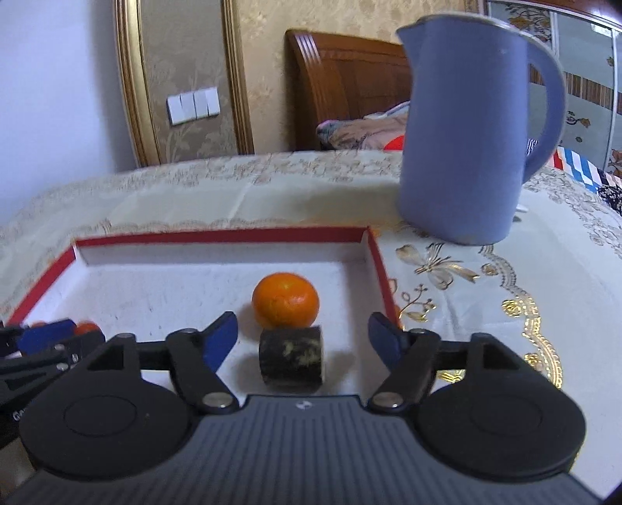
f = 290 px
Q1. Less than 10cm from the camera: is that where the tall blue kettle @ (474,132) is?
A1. nope

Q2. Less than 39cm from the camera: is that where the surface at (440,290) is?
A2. yep

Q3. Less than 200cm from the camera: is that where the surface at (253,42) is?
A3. yep

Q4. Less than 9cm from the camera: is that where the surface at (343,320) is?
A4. nope

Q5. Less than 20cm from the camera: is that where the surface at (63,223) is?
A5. nope

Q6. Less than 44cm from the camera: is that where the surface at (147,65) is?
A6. nope

